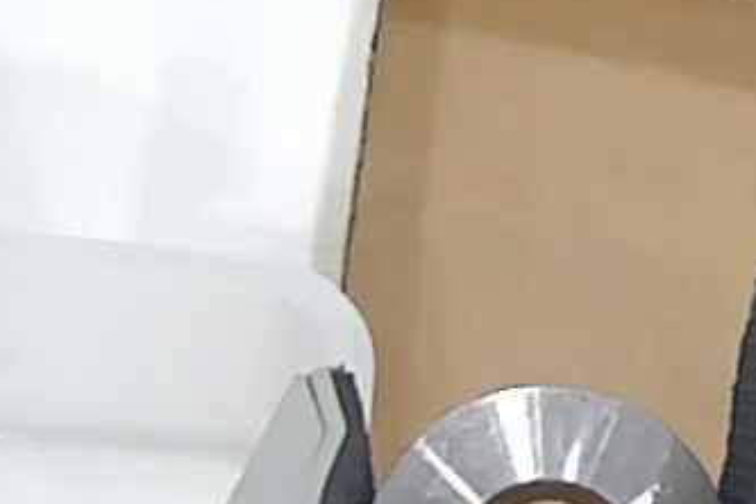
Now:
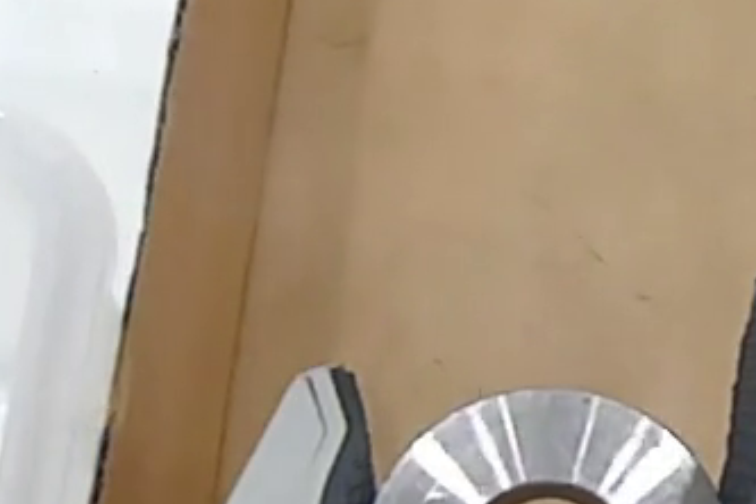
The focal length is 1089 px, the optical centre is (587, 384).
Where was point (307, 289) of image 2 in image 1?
[377, 385]
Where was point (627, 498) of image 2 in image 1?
moved
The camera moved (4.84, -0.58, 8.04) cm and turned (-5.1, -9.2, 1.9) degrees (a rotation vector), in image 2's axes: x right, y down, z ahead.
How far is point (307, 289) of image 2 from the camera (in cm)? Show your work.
Same point in image 1: (377, 385)
Lens distortion: small
Corrected for the turn = (377, 385) rotated by (5.1, 9.2, -1.9) degrees = (553, 292)
Shift in x = 553 − 307 = 246 px
Pixels from centre = 553 − 587 = -34 px
Depth = (focal length × move right − pixels from centre × move ahead) ÷ shift = (1089 × 4.84 − (-34) × 8.04) ÷ 246 = (5270.76 − (-273.36)) ÷ 246 = 5544.12 ÷ 246 = 22.5 cm
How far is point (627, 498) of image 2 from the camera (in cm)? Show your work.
Same point in image 1: it moved, so can't triangulate
Depth by eye ≈ 11.6 cm
